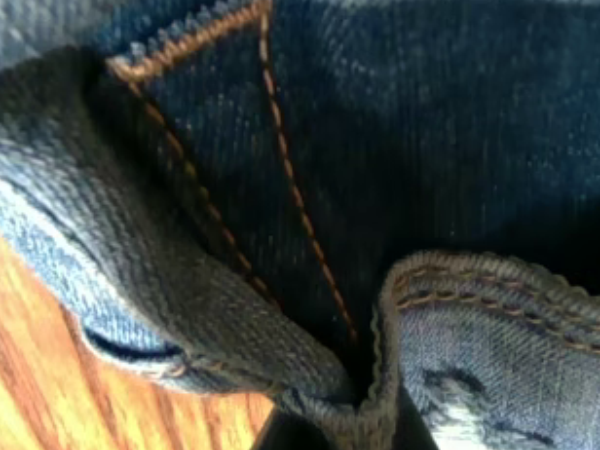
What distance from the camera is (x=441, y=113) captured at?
6.8 centimetres

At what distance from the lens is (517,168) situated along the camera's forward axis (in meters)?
0.071

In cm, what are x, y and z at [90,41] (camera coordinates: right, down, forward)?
(-2.0, -1.8, 6.3)

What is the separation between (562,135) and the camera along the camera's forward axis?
6.8 cm

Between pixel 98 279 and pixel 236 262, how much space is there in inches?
0.63

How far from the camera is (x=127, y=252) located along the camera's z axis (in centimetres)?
6.9

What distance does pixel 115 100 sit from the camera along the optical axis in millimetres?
67

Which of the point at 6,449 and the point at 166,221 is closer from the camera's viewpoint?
the point at 166,221

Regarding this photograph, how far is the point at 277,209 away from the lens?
0.075 meters

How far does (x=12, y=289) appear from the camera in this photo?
92mm

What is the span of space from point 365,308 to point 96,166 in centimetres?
3.7

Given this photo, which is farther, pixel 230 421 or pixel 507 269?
pixel 230 421

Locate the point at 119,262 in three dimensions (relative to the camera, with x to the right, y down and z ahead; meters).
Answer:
(-0.019, 0.004, 0.070)

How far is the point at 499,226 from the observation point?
7.6 cm

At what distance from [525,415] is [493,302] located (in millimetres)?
22

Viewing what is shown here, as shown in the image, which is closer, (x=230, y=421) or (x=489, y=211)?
(x=489, y=211)

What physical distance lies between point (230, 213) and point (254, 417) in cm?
4.6

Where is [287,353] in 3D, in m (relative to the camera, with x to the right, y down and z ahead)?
(-0.001, 0.015, 0.075)

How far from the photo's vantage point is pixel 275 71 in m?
0.066

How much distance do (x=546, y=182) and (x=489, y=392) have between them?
35mm
